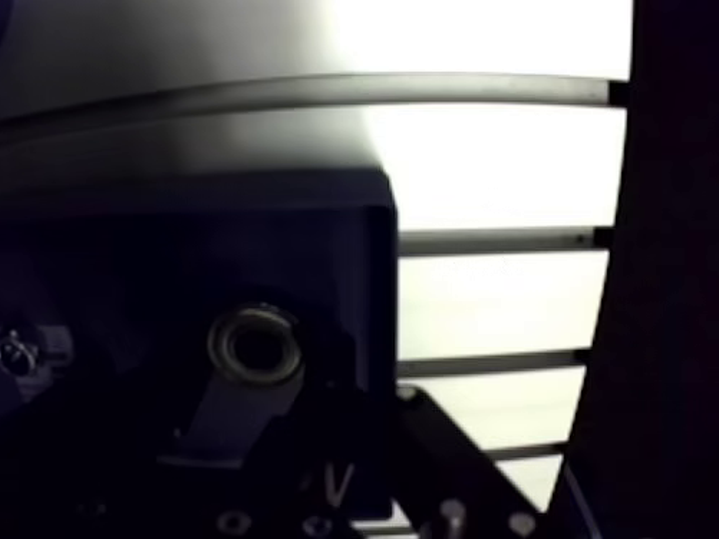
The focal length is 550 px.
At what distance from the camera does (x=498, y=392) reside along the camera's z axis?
20.4 centimetres

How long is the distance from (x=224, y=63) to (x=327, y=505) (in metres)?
0.120

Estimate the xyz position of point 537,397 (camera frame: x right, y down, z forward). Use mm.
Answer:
(71, 51, 206)

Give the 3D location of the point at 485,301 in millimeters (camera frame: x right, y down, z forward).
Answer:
(43, 11, 186)

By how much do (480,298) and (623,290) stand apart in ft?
4.034

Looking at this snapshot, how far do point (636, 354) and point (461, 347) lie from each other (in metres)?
1.368

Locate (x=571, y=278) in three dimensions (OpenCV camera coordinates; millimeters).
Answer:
(74, 3, 182)

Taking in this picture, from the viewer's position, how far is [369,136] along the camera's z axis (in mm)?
160

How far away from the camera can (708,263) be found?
1225 mm

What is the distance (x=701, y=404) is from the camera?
144.8 centimetres

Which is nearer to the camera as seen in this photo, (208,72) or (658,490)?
(208,72)

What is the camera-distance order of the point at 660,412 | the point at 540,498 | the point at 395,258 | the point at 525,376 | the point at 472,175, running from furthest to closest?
the point at 660,412 > the point at 540,498 > the point at 525,376 > the point at 472,175 > the point at 395,258

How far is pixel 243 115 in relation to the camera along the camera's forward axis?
0.156 metres

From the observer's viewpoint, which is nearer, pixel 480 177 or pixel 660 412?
pixel 480 177

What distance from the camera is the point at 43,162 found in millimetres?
158

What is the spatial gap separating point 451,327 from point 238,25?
0.397ft

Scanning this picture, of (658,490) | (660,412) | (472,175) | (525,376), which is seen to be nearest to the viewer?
(472,175)

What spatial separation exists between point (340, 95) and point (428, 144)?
0.030 m

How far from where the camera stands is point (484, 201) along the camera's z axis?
0.554 feet

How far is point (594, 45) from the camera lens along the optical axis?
0.146 m

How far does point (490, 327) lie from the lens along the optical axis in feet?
0.624

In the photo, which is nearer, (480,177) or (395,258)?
(395,258)
